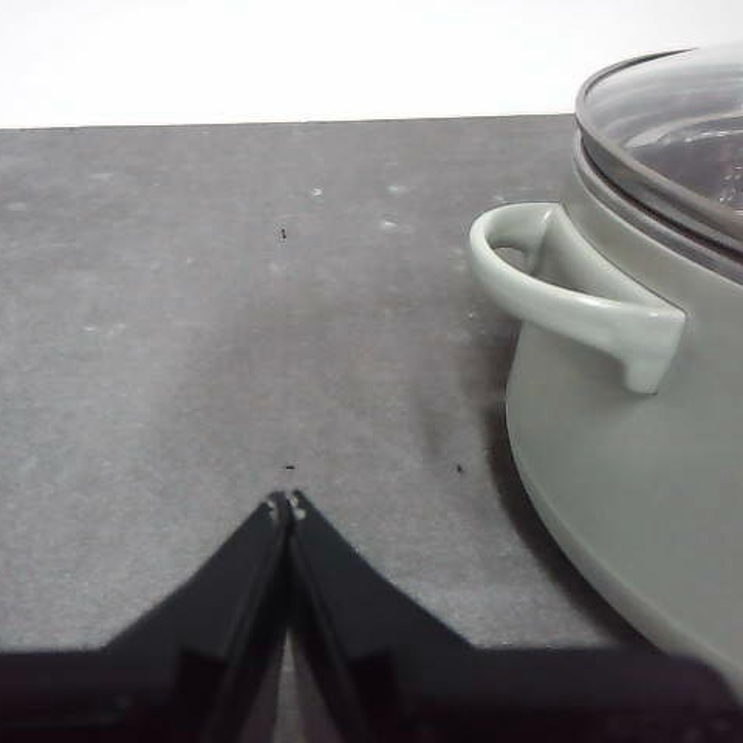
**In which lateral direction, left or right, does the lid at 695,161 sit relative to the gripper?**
right

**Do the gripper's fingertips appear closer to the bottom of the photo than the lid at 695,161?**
yes

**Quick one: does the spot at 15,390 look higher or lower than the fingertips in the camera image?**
higher

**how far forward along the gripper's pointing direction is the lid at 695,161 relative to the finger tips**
17.7 centimetres

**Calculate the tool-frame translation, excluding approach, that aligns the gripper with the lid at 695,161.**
right by 16.3 centimetres, up by 5.2 centimetres

